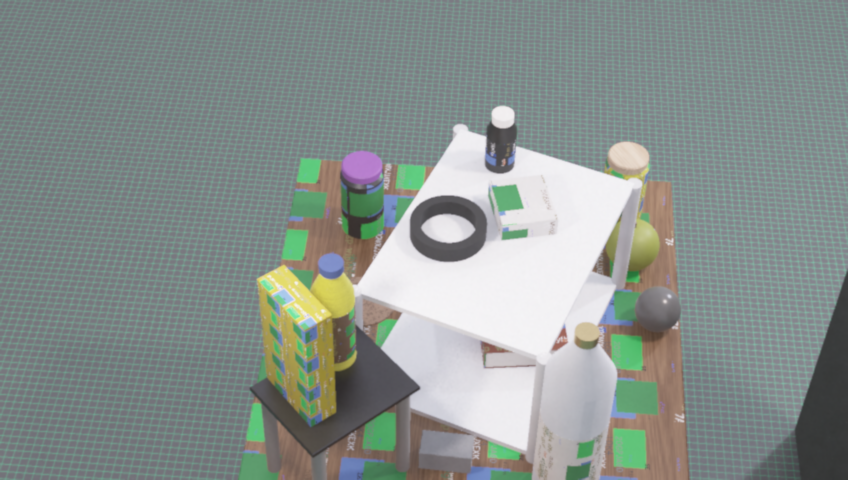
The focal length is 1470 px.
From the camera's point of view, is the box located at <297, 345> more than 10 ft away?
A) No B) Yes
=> A
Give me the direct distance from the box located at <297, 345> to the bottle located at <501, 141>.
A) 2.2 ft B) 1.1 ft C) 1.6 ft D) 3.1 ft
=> C
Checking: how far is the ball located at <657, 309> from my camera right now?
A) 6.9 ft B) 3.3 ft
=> A
